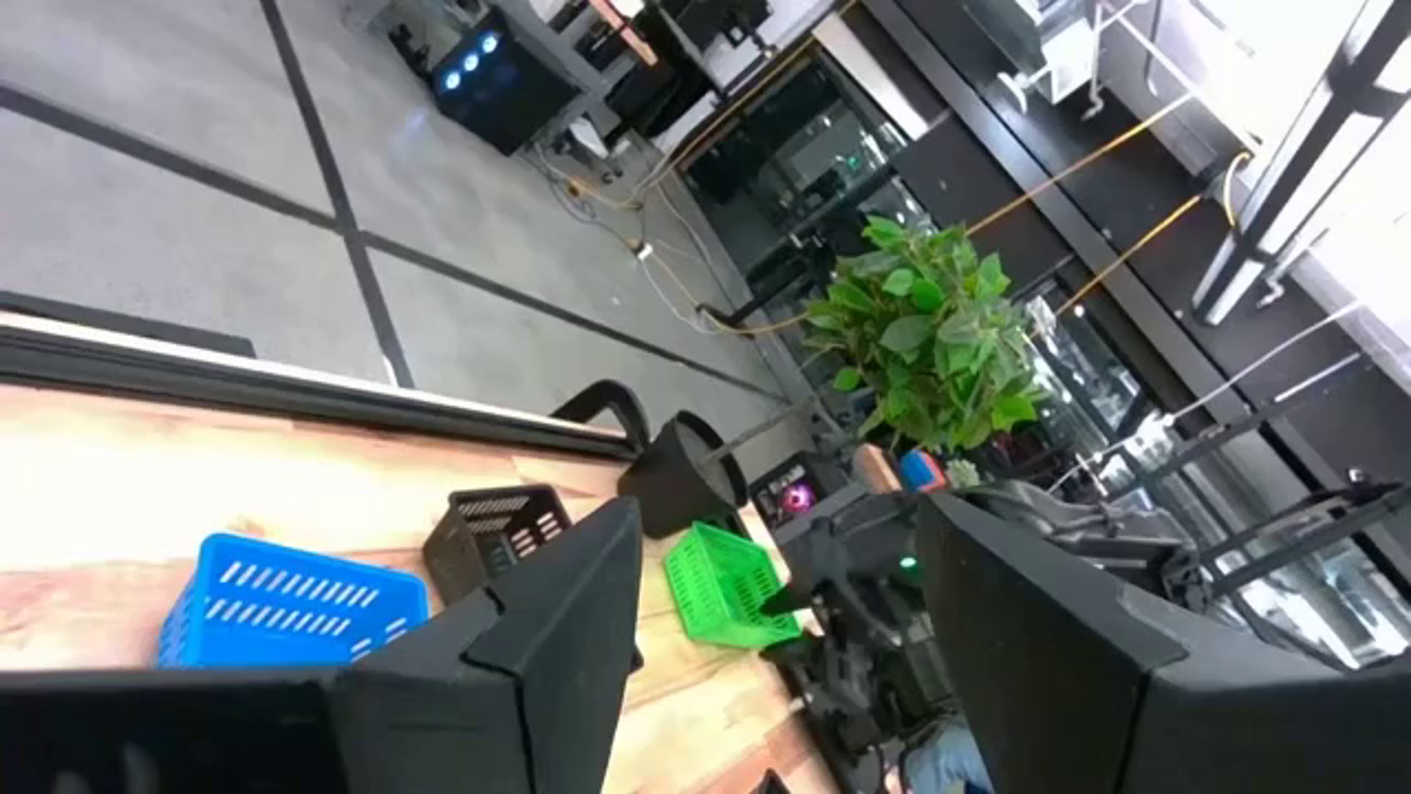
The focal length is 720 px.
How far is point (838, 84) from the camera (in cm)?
472.2
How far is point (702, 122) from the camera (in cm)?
470.0
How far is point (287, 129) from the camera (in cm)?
215.7
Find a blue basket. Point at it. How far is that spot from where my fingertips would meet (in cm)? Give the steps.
Where the fingertips would meet: pixel (778, 529), depth ≈ 11.0 cm
Blue basket: pixel (281, 605), depth ≈ 35.3 cm
Ahead = object depth - fingertip depth = 35.3 - 11.0 = 24.3 cm
Right of the fingertips ≈ -22.5 cm
Down from the fingertips ≈ 8.1 cm
Total distance = sqrt(ahead^2 + right^2 + down^2) = sqrt(24.3^2 + (-22.5)^2 + 8.1^2) = 34.1 cm
